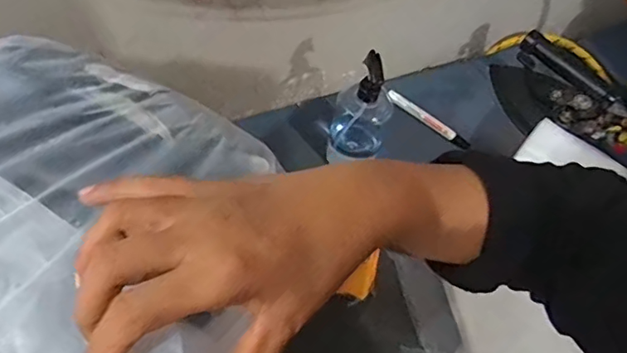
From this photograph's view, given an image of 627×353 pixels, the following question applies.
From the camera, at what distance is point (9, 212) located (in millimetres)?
301

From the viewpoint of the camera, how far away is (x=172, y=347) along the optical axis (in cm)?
22.9

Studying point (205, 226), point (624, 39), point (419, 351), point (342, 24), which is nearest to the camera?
point (205, 226)

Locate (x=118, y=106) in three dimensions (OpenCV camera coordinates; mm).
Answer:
(-133, -48, 361)

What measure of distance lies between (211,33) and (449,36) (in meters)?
0.41

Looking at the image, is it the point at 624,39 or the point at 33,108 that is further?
the point at 624,39

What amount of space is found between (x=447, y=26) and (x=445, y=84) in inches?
3.49

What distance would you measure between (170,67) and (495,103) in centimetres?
50.4

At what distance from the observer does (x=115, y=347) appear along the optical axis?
0.21m

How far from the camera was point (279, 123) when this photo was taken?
31.25 inches

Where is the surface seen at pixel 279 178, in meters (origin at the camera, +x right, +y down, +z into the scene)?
(-0.017, 0.001, 0.259)

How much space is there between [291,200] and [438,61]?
71.2cm

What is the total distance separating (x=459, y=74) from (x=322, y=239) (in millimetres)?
712

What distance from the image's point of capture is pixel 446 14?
813mm

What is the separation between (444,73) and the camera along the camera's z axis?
0.87 meters

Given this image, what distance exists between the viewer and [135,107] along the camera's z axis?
0.36m

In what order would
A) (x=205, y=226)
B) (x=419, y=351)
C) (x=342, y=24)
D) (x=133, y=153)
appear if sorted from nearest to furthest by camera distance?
(x=205, y=226), (x=133, y=153), (x=419, y=351), (x=342, y=24)

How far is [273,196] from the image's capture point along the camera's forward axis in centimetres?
24.6

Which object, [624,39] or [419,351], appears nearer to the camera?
[419,351]

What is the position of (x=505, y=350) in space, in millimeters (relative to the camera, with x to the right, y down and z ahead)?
(205, 186, 566)

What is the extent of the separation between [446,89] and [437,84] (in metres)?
0.02

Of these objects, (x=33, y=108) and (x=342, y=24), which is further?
(x=342, y=24)

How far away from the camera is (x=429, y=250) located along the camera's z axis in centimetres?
29.6
